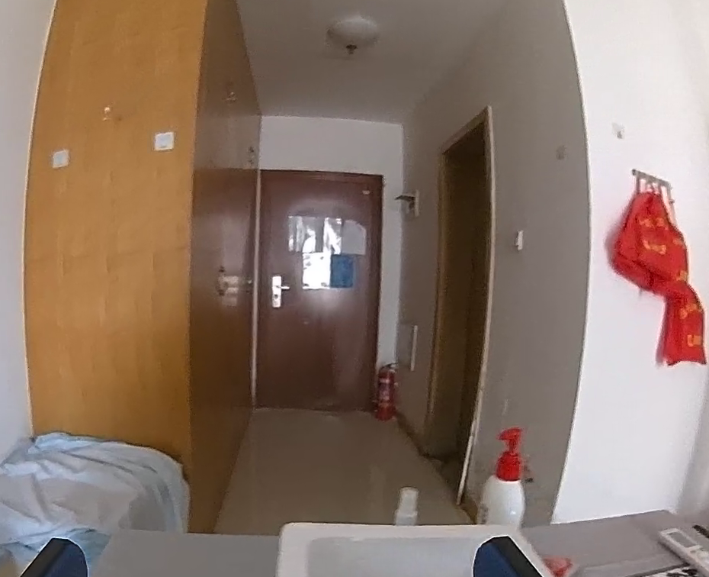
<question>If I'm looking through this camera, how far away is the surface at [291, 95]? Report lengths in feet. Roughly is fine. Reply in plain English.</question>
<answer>The distance from the camera to the surface at [291, 95] is 11 feet.</answer>
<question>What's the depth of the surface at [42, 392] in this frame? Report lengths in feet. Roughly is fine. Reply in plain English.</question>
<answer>The depth of the surface at [42, 392] is 4 feet.</answer>
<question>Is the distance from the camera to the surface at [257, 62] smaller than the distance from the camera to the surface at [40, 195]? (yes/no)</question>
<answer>no</answer>
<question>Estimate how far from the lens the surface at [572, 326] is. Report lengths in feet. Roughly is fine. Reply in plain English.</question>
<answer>The camera sees the surface at [572, 326] at a depth of 5 feet.</answer>
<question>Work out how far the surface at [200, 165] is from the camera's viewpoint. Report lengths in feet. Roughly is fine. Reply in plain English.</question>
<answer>The z-distance from the camera to the surface at [200, 165] is 5 feet.</answer>
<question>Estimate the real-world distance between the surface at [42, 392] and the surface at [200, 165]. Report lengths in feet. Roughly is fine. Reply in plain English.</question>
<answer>The segment joining the surface at [42, 392] and the surface at [200, 165] has a length of 3 feet.</answer>
